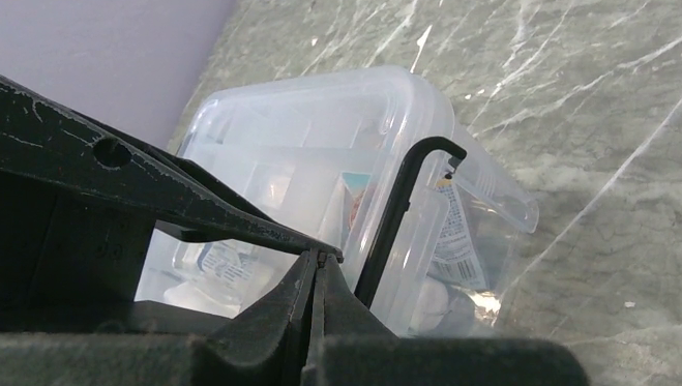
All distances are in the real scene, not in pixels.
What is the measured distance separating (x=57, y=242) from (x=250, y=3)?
68.7cm

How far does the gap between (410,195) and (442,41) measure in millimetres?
254

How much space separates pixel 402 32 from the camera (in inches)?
16.63

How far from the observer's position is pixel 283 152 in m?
0.231

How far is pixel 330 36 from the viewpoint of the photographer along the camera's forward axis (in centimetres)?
51.3

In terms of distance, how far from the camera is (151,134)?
77.7 centimetres

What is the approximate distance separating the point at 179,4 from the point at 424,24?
21.20 inches

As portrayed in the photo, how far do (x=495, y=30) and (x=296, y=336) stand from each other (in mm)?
327

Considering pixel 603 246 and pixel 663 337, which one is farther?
pixel 603 246

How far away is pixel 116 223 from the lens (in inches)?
6.24

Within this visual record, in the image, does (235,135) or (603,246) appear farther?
(235,135)

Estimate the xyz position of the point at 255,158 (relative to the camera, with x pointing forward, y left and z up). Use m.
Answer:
(0.249, 0.048, 0.019)

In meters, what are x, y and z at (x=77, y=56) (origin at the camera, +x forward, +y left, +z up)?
(0.692, 0.410, 0.212)

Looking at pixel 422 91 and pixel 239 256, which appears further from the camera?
pixel 239 256

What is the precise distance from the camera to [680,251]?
0.683ft

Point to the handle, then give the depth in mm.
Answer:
[392, 224], 163 mm

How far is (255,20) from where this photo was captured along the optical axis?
69.4 cm

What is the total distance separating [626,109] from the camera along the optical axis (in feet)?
0.824
